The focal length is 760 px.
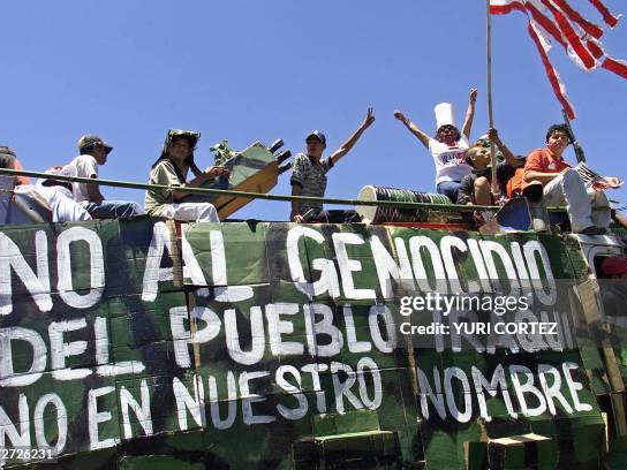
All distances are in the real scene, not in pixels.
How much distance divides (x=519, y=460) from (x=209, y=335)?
283cm

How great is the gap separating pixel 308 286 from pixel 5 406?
2.52 meters

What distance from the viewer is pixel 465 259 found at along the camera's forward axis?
7.26 m

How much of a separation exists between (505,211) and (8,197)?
477 centimetres

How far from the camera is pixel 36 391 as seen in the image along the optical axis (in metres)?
5.47

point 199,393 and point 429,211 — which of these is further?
point 429,211

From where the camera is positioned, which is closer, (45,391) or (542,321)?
(45,391)

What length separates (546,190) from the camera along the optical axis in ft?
26.8

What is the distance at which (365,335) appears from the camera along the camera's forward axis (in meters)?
6.53

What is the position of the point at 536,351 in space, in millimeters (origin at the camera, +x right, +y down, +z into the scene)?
(2091, 1097, 7135)

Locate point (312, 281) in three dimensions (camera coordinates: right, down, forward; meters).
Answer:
(0.00, 0.40, 6.56)

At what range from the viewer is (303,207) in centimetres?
830

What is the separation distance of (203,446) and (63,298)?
1524 millimetres

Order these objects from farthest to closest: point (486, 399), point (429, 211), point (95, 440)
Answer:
point (429, 211), point (486, 399), point (95, 440)

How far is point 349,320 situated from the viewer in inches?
257

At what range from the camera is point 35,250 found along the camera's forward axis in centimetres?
582

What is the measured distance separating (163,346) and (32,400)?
100 centimetres

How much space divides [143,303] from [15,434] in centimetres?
130

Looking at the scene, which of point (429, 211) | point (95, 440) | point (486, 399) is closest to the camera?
point (95, 440)

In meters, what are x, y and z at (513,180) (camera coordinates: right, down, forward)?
(2.26, -0.62, 8.59)

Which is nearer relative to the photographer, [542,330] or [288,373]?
[288,373]

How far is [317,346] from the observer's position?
6.33 m

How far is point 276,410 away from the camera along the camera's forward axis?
6.00 meters
